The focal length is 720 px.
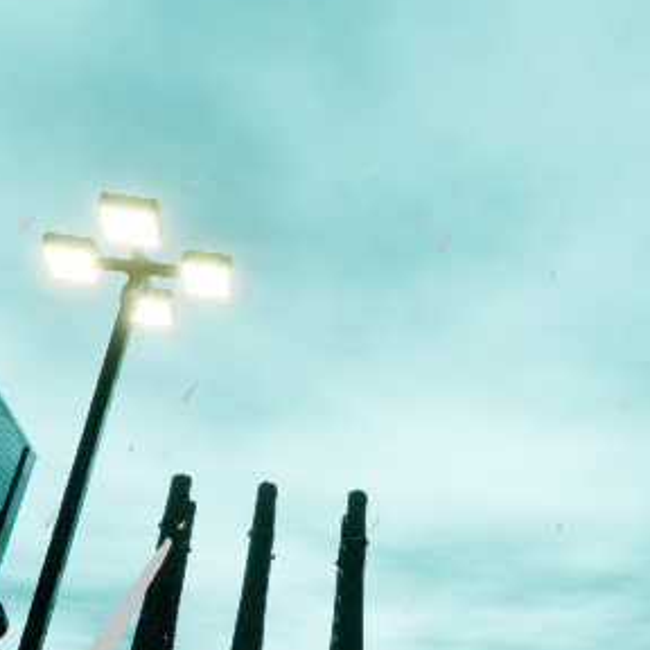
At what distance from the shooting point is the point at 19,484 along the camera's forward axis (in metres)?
26.7

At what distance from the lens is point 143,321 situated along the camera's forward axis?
431 inches

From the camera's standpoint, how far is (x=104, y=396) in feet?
28.9

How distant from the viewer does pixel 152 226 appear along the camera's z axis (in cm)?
925

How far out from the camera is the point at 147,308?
10661 millimetres

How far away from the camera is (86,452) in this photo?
8363 millimetres

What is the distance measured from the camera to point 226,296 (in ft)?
33.7

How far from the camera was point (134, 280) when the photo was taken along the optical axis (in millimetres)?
9830
